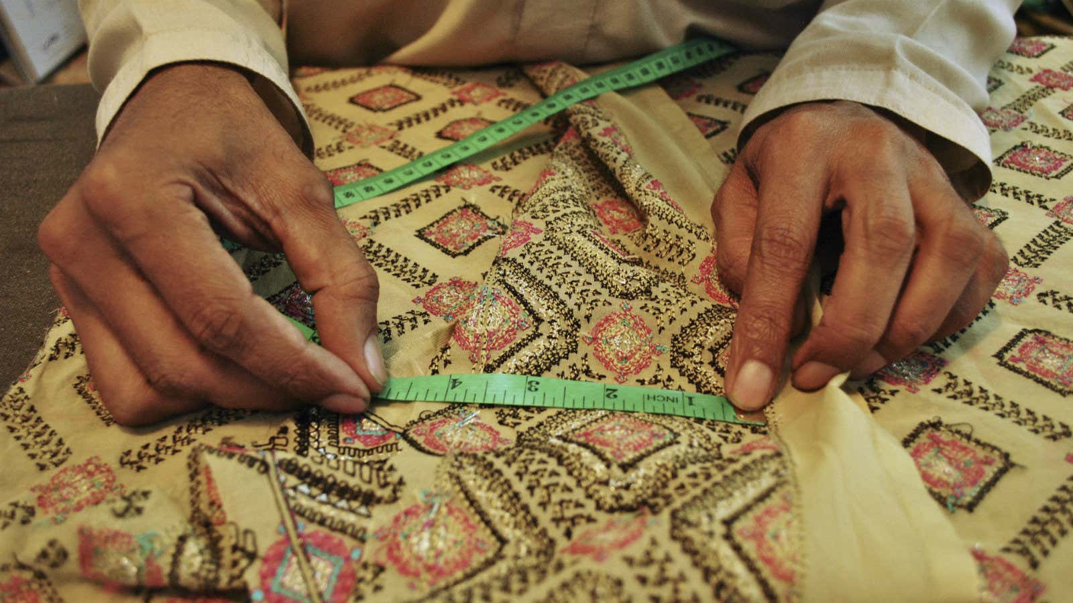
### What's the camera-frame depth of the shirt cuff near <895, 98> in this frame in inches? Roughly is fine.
15

